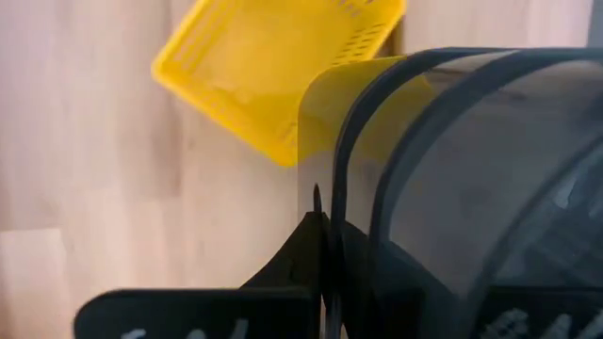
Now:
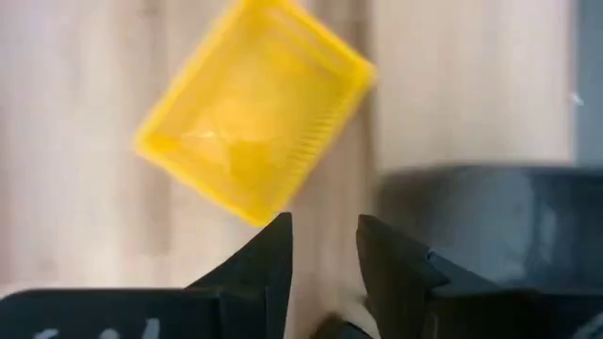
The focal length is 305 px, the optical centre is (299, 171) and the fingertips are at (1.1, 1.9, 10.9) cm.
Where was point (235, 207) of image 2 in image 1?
[250, 140]
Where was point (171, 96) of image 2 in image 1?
[184, 25]
